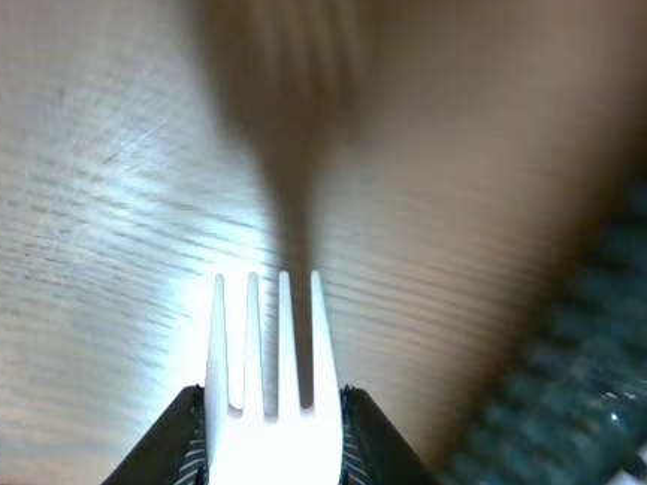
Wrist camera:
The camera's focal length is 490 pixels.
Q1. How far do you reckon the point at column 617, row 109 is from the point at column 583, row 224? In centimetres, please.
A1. around 3.3 centimetres

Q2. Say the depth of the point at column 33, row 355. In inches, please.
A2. around 6.0 inches

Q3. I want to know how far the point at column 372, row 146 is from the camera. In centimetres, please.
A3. around 13.3 centimetres

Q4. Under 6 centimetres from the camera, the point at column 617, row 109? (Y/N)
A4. N

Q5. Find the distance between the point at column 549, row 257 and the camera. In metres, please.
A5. around 0.157 metres

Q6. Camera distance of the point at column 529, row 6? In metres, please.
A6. around 0.121 metres

